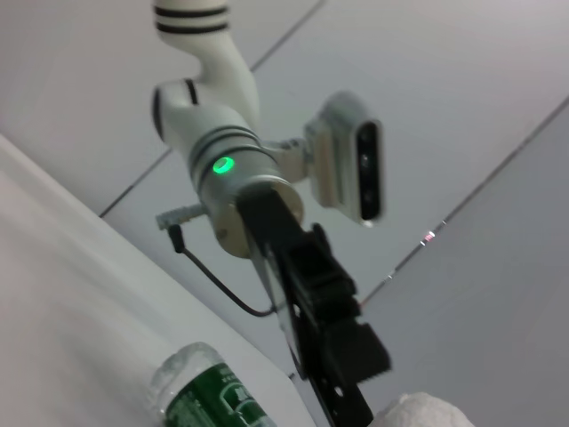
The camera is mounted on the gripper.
The distance separating the bottle near 205,391 and the spot at pixel 460,170 is roughly 64 cm.
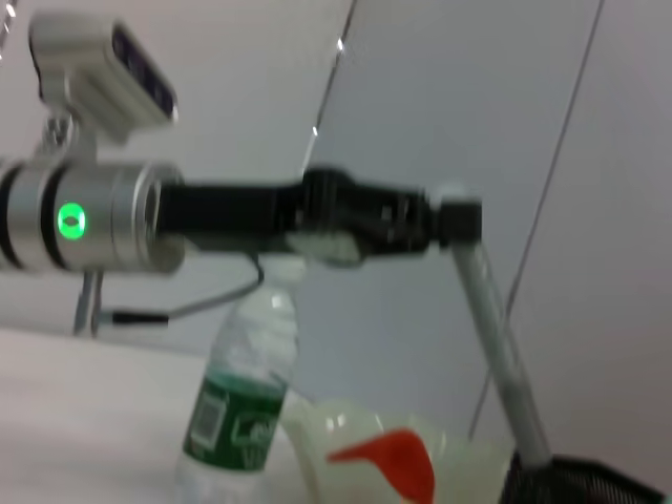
The distance separating the spot at pixel 516,269 and the spot at pixel 60,298 is roughly 54 cm.
